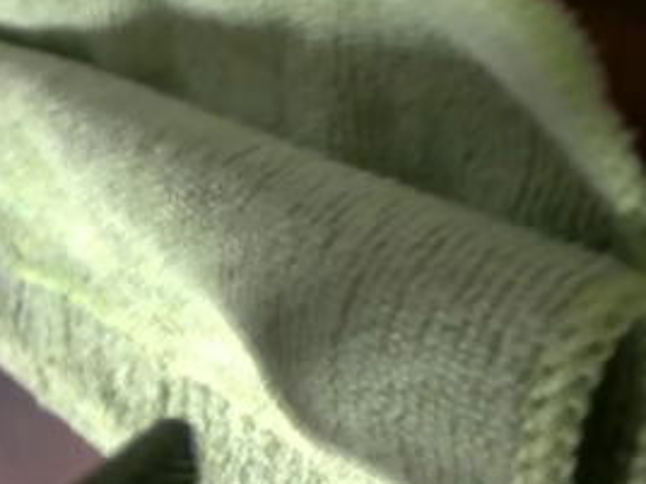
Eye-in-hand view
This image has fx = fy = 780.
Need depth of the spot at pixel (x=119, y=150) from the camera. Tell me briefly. Roughly 0.117 m.
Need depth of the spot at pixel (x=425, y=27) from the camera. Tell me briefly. Roughly 0.089 m.
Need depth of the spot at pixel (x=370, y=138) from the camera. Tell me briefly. Roughly 0.102 m.
